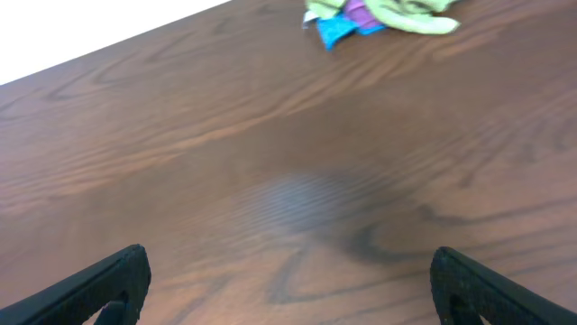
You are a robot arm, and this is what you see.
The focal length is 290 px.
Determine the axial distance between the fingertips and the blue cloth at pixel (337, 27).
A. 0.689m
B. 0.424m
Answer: B
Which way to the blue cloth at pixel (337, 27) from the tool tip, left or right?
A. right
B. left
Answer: A
